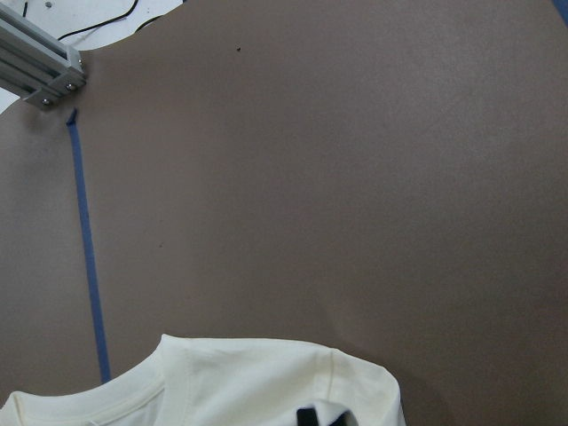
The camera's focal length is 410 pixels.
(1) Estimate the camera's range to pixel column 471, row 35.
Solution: 10.8 inches
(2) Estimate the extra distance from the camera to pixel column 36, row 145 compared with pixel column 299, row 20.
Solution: 3.5 inches
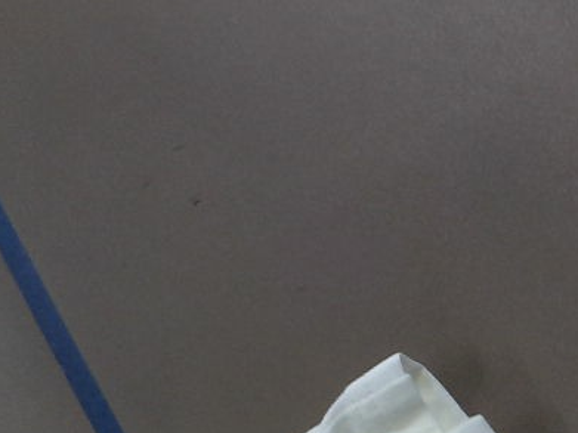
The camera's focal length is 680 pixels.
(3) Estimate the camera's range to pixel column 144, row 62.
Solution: 10.2 inches
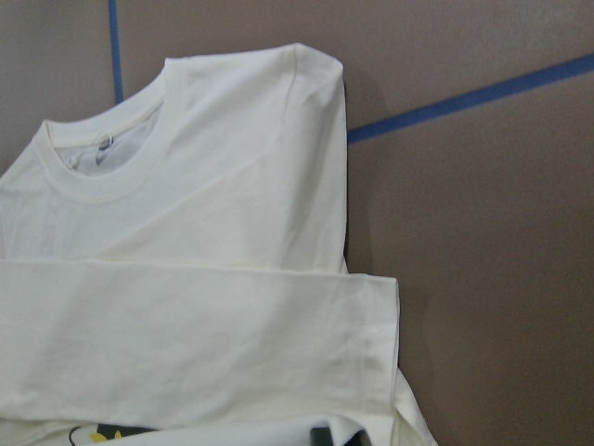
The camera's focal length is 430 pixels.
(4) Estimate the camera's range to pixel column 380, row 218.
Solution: 11.8 inches
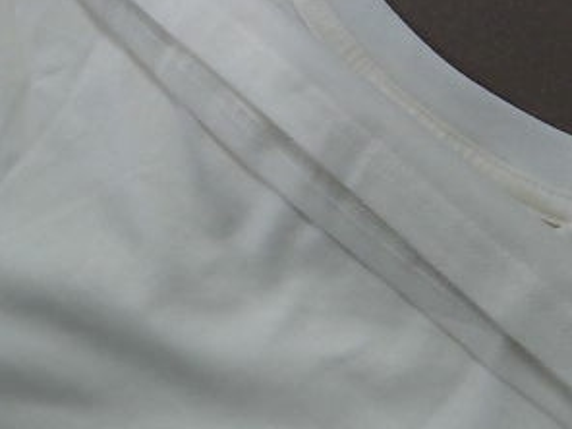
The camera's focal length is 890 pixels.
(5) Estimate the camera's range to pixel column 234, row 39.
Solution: 13.4 inches
